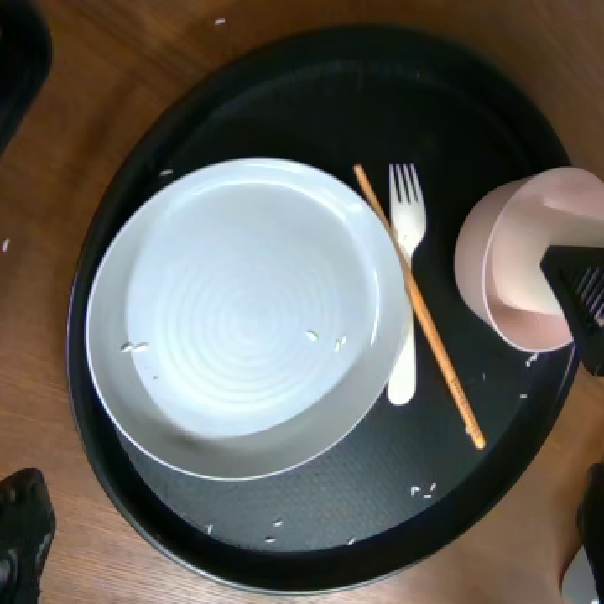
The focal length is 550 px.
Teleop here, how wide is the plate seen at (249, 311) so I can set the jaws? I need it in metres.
0.187 m

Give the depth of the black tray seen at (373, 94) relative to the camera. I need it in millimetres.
324 mm

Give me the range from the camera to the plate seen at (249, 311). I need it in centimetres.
32.4 cm

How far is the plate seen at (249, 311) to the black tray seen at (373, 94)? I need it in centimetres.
14.9 cm

